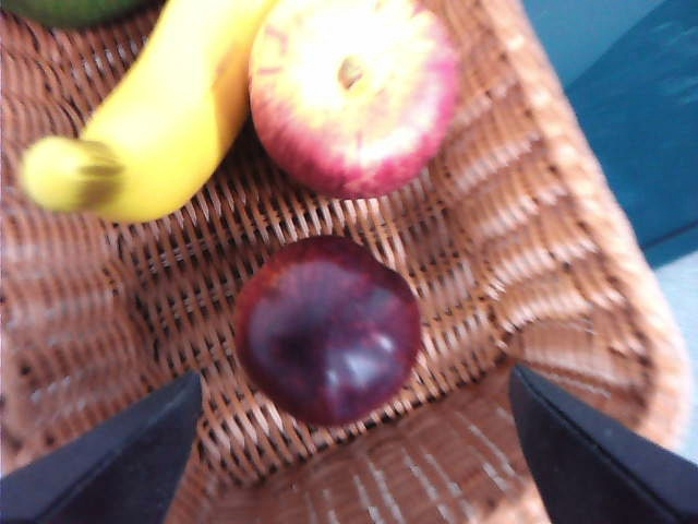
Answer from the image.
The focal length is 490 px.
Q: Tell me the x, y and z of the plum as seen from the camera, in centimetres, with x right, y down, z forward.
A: (-0.9, 1.8, 13.7)
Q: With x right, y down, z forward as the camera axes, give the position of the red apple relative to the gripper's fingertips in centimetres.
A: (-0.3, -8.1, 2.5)
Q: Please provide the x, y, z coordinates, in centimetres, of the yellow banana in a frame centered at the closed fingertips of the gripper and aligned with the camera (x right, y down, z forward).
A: (-6.0, -7.0, 2.0)
